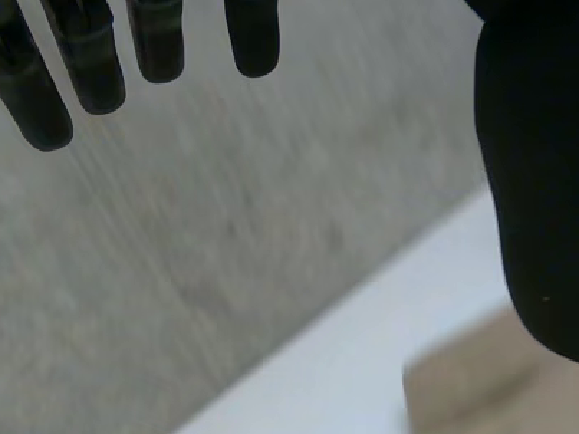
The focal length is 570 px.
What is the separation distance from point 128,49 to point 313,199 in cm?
26.6

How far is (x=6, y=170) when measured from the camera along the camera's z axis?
0.519 metres

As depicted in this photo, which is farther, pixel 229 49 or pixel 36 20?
pixel 229 49

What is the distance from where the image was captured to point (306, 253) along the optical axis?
0.675 m

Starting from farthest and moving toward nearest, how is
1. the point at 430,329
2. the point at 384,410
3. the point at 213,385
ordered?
the point at 213,385
the point at 430,329
the point at 384,410

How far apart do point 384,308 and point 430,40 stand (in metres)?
0.411

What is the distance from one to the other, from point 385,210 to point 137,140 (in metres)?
0.331

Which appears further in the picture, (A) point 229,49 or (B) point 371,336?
(A) point 229,49

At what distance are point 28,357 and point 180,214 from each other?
8.15 inches

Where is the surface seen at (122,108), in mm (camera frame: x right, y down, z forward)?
(-171, -111, 583)

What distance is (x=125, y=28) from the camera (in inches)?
23.31

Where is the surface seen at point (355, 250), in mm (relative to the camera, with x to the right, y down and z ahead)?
(82, 43, 711)

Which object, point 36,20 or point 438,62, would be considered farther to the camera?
point 438,62

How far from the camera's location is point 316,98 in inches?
27.76

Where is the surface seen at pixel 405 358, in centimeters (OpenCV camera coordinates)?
(9.7, 11.9, 46.9)

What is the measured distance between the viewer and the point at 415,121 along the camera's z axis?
2.571ft

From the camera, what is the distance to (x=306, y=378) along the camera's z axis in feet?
1.740

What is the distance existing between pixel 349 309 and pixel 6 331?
0.363 meters

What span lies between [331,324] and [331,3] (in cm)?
39.9

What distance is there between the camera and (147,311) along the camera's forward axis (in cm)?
57.1

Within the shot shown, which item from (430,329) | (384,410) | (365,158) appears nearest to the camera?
(384,410)

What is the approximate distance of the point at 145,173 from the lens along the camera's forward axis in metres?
0.587

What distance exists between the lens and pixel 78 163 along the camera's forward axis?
0.553m
